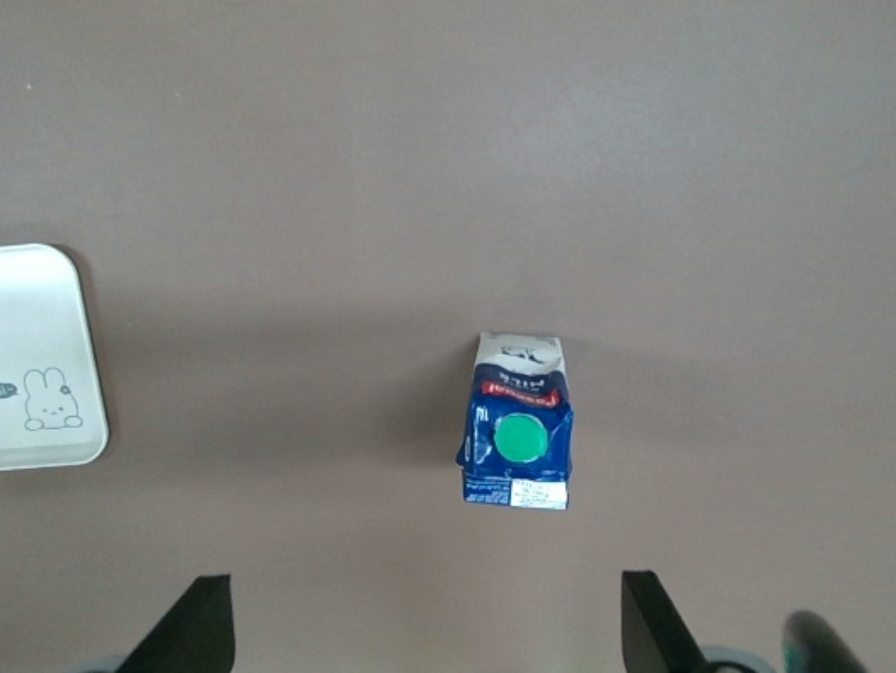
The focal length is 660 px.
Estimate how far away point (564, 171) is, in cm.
59.7
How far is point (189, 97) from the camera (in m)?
0.595
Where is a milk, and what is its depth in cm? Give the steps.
Pixel: (515, 425)
Opposite edges: (468, 417), (573, 424)
Apparent size = sqrt((573 - 468)^2 + (424 - 417)^2) = 105 px
Actual size: about 7.1 cm
Distance = focal length * actual size / apparent size = 660 * 7.1 / 105 = 44.6 cm
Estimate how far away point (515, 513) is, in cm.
66.5
